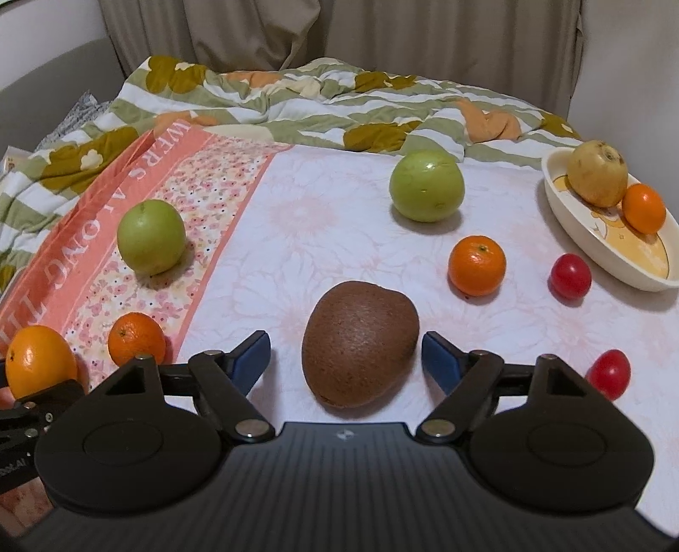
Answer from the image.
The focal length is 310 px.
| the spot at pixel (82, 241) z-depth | 22.1cm. |
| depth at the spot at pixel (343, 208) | 24.6cm. |
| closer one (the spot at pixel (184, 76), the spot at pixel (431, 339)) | The spot at pixel (431, 339). |
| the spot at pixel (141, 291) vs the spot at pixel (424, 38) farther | The spot at pixel (424, 38). |
